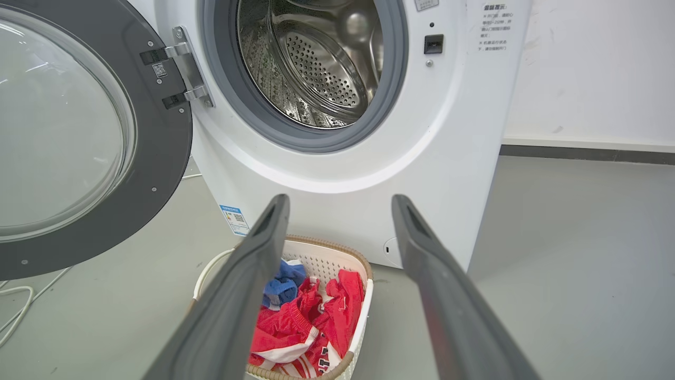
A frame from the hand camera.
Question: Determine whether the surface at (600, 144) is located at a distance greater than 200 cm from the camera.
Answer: no

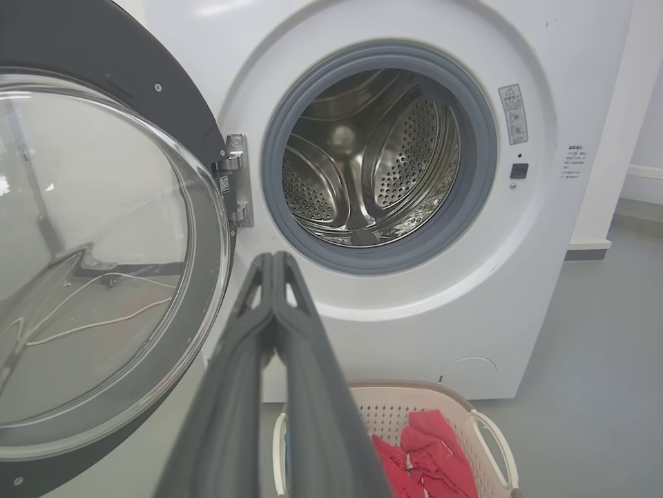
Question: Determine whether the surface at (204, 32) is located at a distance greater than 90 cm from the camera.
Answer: no

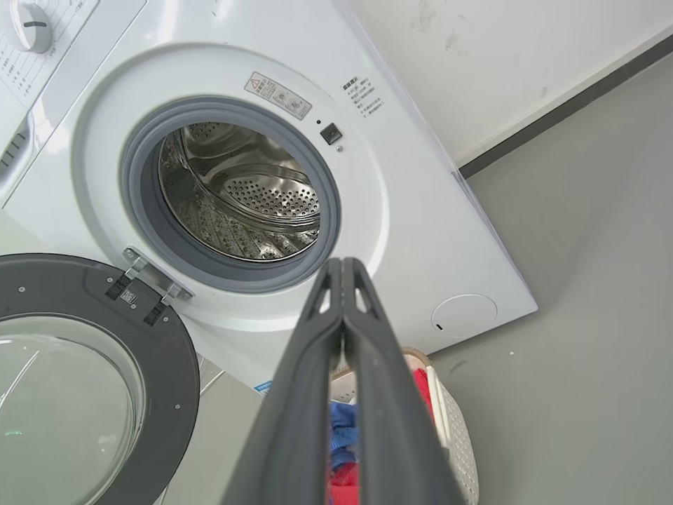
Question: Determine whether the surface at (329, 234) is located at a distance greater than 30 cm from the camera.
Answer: yes

